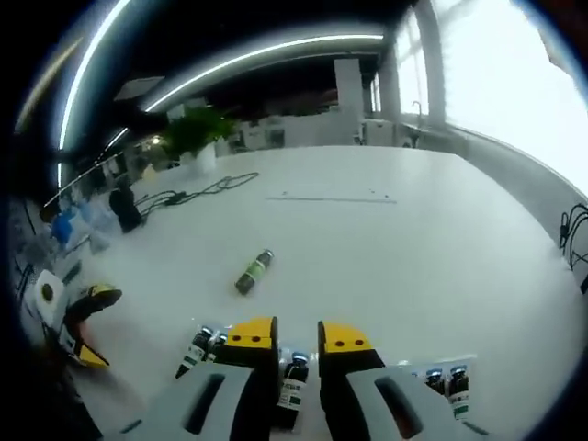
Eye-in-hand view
Depth reading at the large white table at (442, 238)? Answer in mm. Roughly is fine. Return JSON. -> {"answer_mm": 255}
So is pixel (412, 333) further from the camera than 300 mm, would you say? Return JSON. -> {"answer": false}
